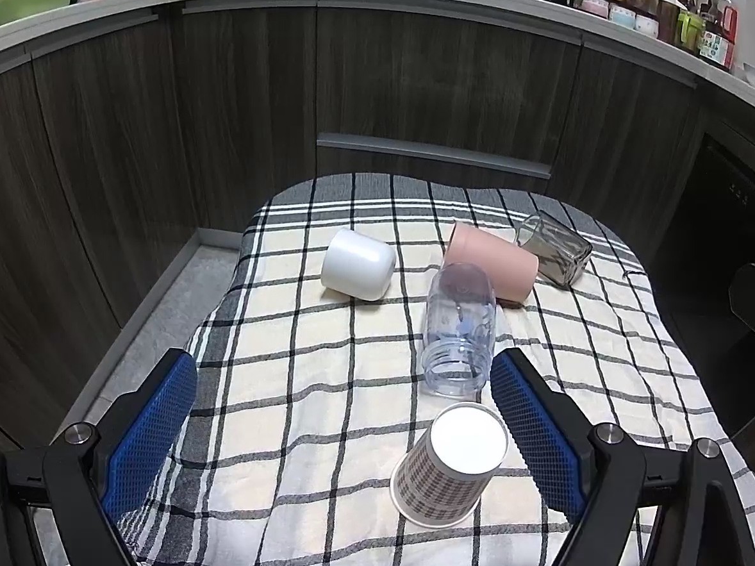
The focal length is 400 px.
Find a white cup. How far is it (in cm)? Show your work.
Position in the image: (356, 262)
Endpoints: (326, 254), (391, 276)
Size in the image = sqrt((391 - 326)**2 + (276 - 254)**2) = 69 px
Actual size ~ 7.0 cm
Distance = focal length * actual size / size in the image = 400 * 7.0 / 69 = 40.6 cm
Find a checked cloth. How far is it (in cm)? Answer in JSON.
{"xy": [268, 528], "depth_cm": 22.9}
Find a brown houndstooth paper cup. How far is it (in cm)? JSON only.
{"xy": [438, 482], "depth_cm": 20.5}
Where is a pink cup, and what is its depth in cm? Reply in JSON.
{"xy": [509, 268], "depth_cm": 40.3}
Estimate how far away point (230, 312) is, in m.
0.408
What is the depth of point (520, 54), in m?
0.724
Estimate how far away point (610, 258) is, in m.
0.503
